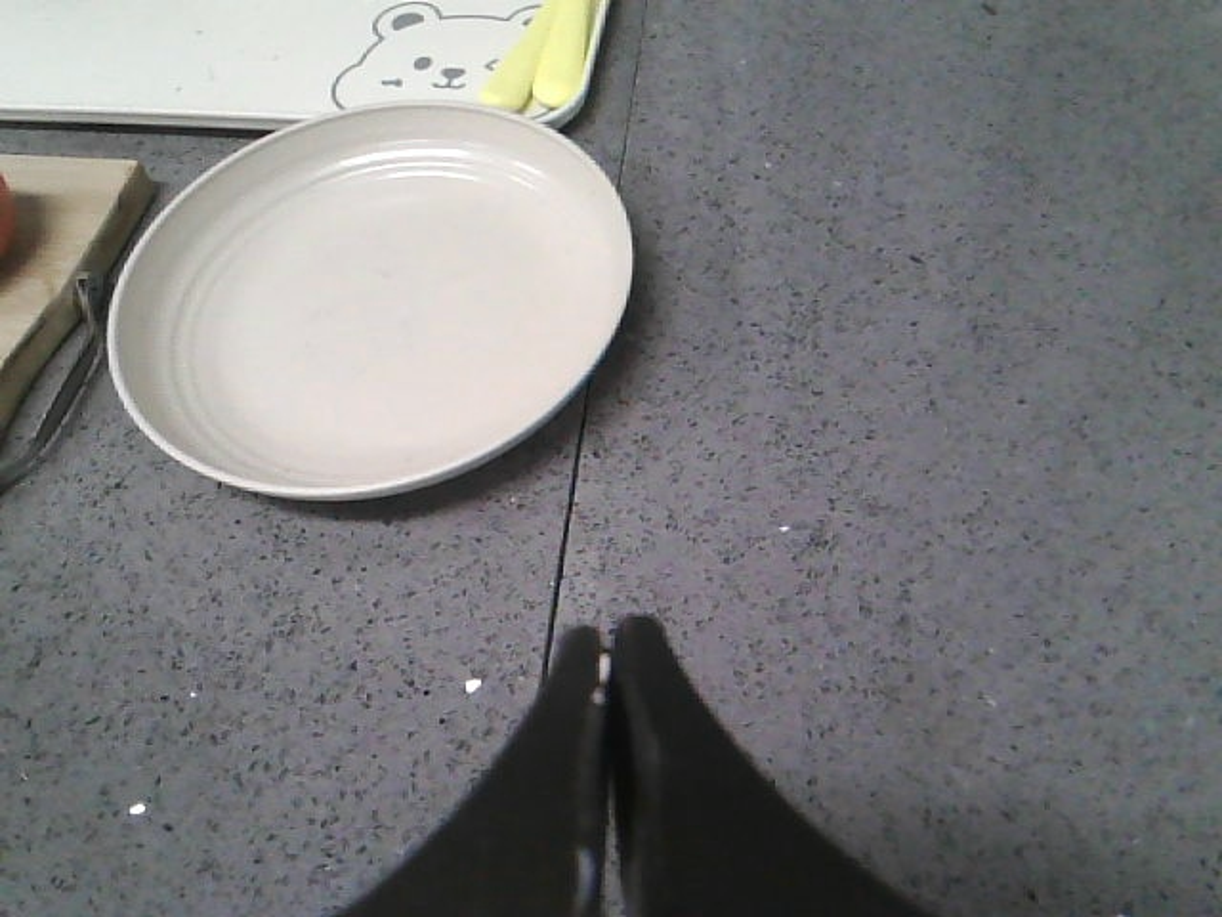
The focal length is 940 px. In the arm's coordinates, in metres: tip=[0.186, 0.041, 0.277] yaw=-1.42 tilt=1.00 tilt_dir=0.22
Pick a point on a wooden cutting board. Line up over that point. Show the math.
Wooden cutting board: pixel (79, 205)
Where the gripper would land: below the image
Gap right in the image ≈ -0.247 m
Gap up in the image ≈ 0.280 m
Image right, in the arm's axes = (cos(yaw), sin(yaw)) = (cos(-1.42), sin(-1.42)) = (0.150, -0.989)
Image up, in the arm's axes = (-sin(yaw), cos(yaw)) = (0.989, 0.150)
Move = gap right * image right + gap up * image up = -0.247 * (0.150, -0.989) + 0.280 * (0.989, 0.150) = (0.240, 0.286) m
Target = tip + move = (0.186, 0.041) + (0.240, 0.286) = (0.426, 0.327) m
Length of the move = sqrt(0.240^2 + 0.286^2) = 0.373 m
Lined up to begin with (within 0.02 m)? 0.373 >= 0.02, so no
